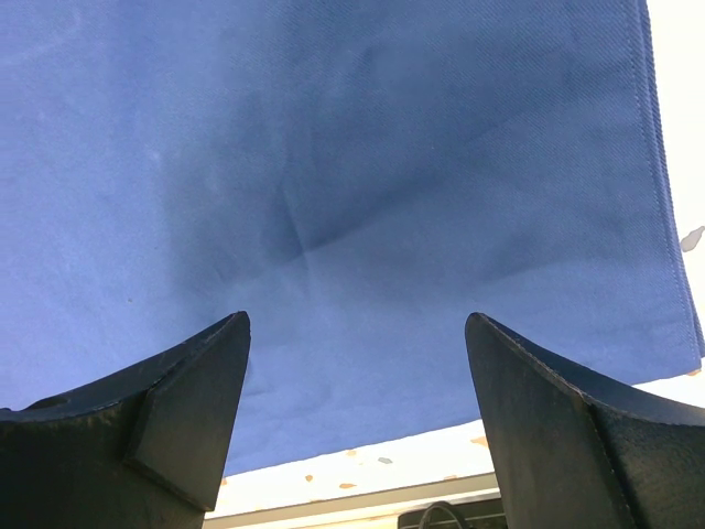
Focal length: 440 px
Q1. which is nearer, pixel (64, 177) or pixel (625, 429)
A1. Pixel (625, 429)

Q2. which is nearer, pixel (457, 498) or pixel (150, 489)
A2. Pixel (150, 489)

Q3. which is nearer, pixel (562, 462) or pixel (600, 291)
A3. Pixel (562, 462)

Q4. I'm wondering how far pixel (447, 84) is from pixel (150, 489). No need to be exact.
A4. Roughly 12 cm

